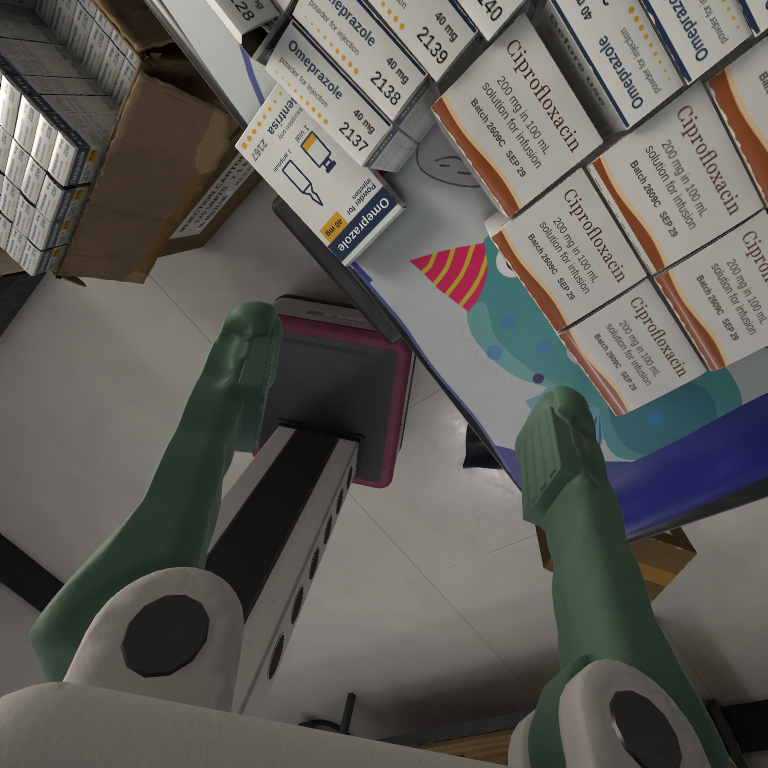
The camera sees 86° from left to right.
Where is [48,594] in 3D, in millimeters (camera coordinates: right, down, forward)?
(-1579, 991, 1920)

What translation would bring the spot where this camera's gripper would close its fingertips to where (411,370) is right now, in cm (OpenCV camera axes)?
(6.2, -3.4, 89.1)

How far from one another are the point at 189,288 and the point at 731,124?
1231mm

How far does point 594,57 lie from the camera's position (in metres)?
0.176

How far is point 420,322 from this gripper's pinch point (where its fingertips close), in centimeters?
23.6

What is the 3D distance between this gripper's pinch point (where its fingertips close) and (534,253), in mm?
129

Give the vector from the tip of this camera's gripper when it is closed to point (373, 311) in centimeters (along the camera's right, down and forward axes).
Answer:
(-2.4, -11.6, 51.5)

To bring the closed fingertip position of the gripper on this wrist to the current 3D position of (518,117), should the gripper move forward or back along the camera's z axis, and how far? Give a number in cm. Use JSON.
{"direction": "forward", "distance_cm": 5.7}

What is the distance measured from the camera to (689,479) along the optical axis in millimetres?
371

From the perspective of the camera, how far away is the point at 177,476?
71 mm

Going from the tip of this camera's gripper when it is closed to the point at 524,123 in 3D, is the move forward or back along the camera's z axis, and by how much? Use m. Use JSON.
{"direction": "forward", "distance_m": 0.058}

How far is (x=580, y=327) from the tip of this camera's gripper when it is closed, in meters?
0.143

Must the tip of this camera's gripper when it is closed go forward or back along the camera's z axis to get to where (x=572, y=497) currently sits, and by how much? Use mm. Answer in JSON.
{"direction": "back", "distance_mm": 36}

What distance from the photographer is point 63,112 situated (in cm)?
50.1

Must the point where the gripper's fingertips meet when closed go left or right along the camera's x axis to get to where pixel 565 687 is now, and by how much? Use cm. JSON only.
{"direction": "right", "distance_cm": 2.0}

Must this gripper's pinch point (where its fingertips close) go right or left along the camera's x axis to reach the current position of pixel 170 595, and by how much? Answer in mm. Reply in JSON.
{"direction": "left", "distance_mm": 35}

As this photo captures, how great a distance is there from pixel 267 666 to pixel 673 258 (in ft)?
2.077

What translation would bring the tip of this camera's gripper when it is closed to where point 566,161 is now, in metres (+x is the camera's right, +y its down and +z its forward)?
(0.081, -0.107, 0.062)

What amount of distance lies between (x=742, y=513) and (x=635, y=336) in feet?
4.394

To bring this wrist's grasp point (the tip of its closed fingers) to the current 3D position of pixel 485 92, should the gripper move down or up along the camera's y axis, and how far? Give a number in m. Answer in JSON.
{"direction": "up", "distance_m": 0.136}
